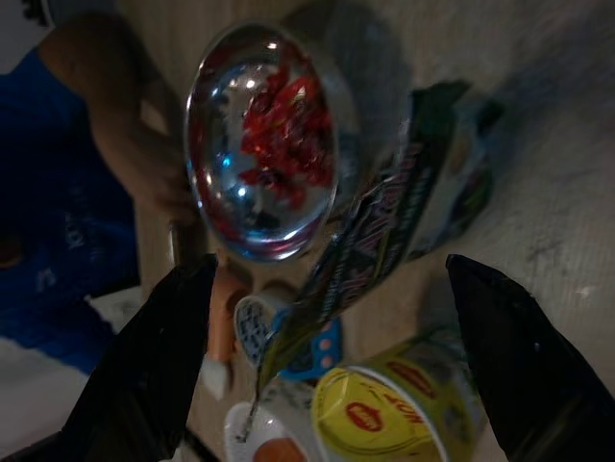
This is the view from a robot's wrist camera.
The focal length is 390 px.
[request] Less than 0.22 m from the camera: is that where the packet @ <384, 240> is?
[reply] yes
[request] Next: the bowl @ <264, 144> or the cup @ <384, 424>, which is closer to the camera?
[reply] the cup
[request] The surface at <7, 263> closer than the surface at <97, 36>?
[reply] no
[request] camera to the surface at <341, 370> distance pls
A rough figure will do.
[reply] approx. 0.20 m
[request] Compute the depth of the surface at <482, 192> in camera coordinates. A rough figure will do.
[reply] approx. 0.23 m
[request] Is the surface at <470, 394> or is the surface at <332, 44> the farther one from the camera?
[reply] the surface at <332, 44>
